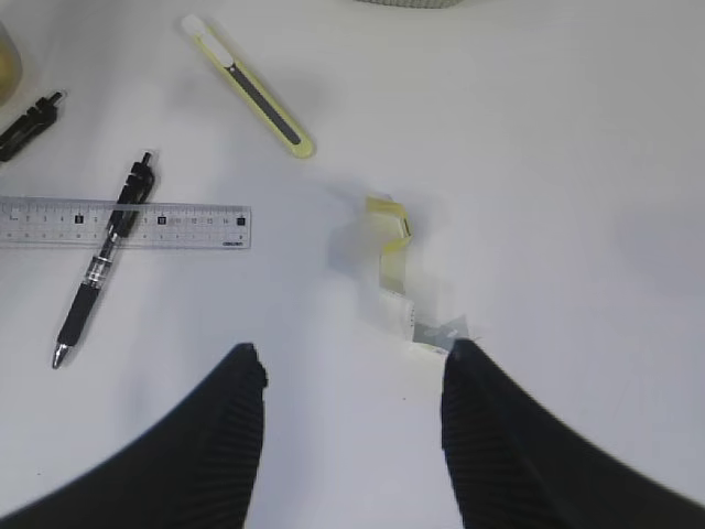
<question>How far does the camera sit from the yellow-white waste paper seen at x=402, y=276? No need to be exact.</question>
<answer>14in.</answer>
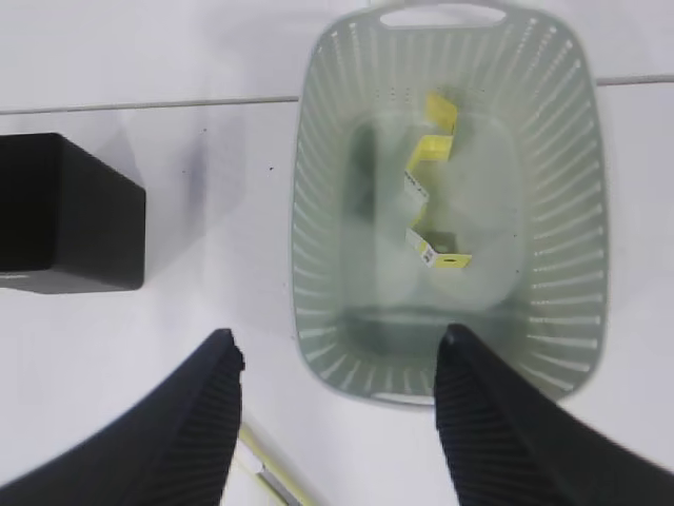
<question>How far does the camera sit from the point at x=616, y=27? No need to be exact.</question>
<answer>14in.</answer>
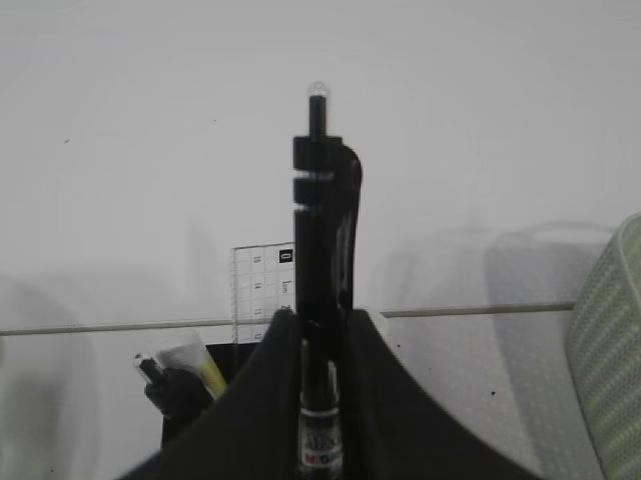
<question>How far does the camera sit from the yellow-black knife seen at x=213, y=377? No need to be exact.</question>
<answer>7in.</answer>
